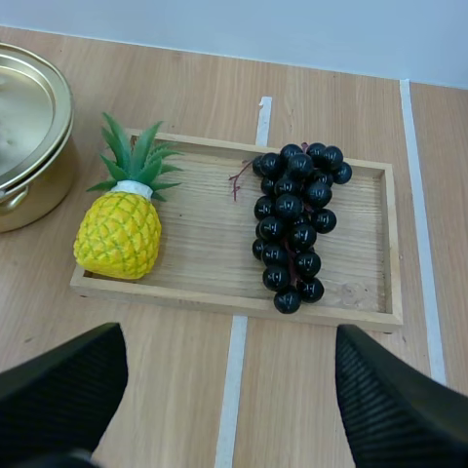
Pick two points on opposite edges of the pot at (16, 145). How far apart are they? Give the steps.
Actual size ≈ 15.6 cm
Edges: (18, 47), (18, 227)
Size in the image = 227 - 47 = 180 px
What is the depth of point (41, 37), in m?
0.436
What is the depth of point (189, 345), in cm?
29.9
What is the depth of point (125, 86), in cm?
41.5
